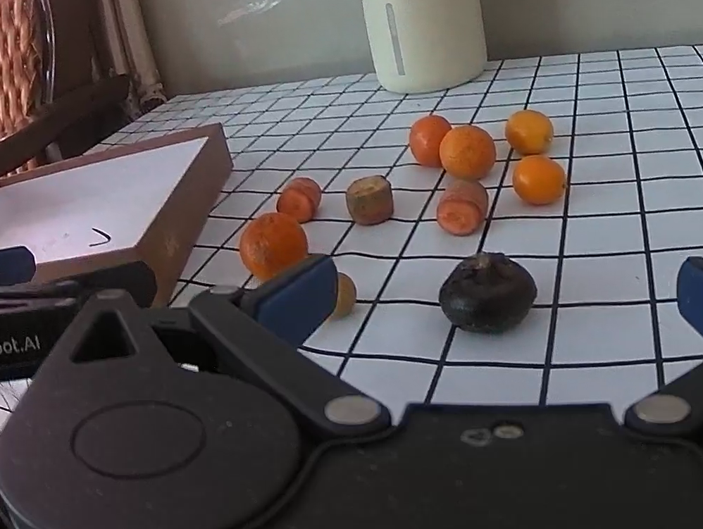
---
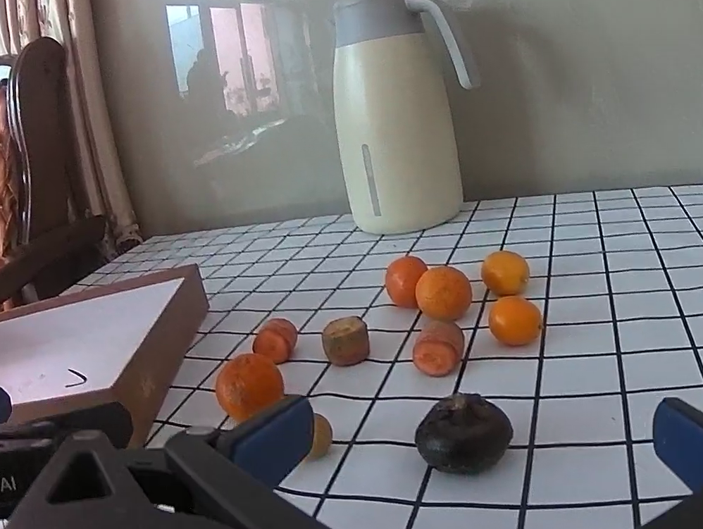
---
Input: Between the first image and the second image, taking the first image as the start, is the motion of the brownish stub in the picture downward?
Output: yes
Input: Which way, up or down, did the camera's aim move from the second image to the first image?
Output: down
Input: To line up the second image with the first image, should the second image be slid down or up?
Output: up
